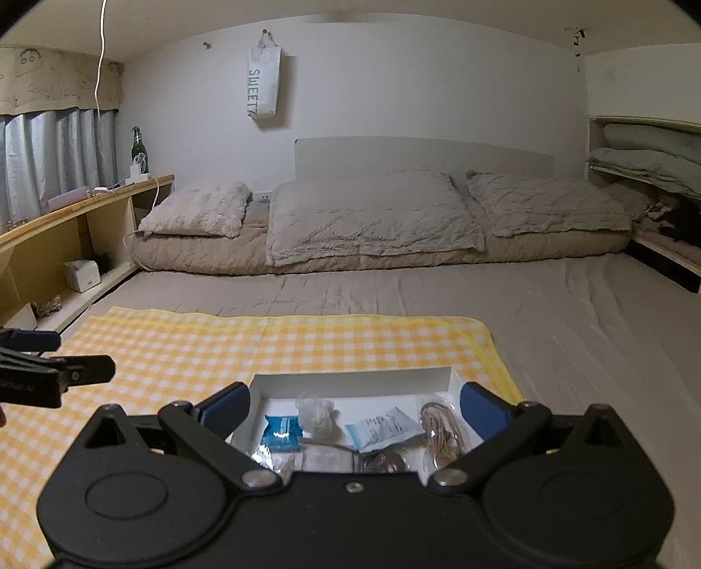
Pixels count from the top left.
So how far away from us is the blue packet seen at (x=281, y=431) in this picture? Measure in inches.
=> 16.3 inches
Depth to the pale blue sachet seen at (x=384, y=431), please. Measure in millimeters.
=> 400 millimeters
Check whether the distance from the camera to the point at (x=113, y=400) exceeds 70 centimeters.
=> no
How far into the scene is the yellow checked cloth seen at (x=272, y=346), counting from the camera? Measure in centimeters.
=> 64.0 centimeters
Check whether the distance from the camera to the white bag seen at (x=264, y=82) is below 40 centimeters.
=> no
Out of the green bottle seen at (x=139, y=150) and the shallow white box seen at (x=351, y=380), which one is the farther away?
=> the green bottle
